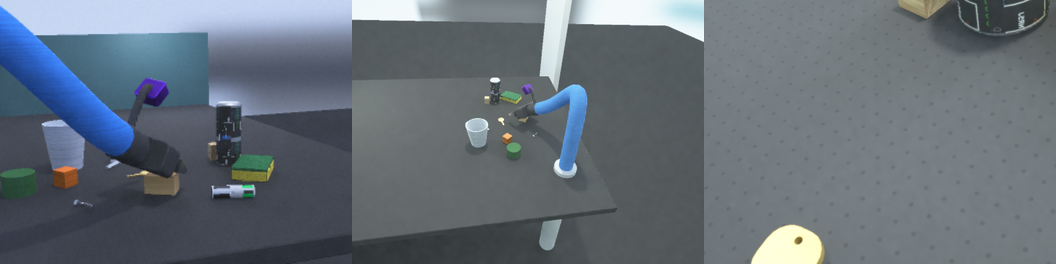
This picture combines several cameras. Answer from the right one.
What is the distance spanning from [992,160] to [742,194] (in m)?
0.119

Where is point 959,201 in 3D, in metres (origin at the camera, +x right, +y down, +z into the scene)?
(0.034, 0.029, 0.190)

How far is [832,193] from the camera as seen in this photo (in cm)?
21.0

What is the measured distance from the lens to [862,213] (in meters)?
0.198

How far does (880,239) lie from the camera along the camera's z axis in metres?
0.188

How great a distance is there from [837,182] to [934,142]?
49mm

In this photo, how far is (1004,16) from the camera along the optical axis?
23.6 centimetres

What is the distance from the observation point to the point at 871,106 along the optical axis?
0.240 metres

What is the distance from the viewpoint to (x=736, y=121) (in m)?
0.259

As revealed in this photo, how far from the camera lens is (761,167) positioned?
0.231m

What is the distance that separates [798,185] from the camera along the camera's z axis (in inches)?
8.57

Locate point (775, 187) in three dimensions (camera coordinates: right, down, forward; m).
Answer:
(-0.049, 0.026, 0.221)

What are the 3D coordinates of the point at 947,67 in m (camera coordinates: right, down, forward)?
(0.037, -0.035, 0.245)

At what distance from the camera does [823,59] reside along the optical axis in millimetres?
276
